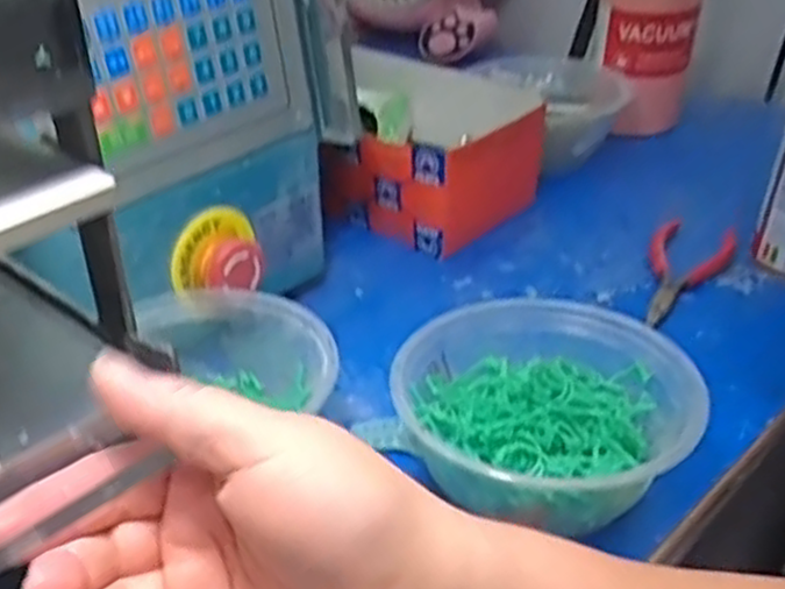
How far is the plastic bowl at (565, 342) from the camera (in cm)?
41.8
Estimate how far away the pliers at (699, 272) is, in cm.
56.7
